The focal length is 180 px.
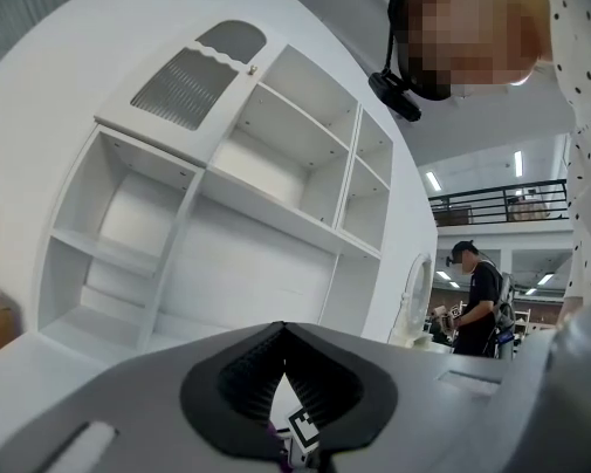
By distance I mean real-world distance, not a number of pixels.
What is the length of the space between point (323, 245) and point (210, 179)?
51.5cm

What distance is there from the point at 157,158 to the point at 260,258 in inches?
18.86

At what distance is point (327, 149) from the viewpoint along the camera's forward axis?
625mm

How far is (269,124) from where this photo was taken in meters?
0.57

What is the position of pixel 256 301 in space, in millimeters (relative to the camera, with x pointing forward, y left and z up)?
(660, 150, -257)

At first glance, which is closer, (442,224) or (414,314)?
(414,314)

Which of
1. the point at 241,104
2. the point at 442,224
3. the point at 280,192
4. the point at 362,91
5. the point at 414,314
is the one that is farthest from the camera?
the point at 442,224

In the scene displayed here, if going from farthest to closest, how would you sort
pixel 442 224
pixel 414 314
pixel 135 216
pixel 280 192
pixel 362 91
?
pixel 442 224 > pixel 414 314 > pixel 362 91 > pixel 280 192 > pixel 135 216

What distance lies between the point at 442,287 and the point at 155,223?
8455 mm

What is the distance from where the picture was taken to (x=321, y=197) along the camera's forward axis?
648 millimetres

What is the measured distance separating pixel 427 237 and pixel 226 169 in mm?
2075

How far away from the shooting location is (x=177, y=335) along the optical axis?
0.47 meters

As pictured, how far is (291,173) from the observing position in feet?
2.44

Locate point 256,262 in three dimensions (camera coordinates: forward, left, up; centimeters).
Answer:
(66.7, 14.9, -10.2)

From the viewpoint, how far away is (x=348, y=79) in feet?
3.44

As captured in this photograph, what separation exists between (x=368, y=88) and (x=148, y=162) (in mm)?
1715

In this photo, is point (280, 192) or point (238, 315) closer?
point (238, 315)

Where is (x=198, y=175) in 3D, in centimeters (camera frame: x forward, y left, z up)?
(33.7, 20.7, 13.3)

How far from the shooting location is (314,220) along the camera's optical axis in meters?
0.50

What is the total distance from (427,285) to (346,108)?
6.422 feet

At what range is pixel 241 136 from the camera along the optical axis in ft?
2.05

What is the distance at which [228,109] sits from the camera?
356mm

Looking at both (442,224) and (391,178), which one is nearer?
(391,178)
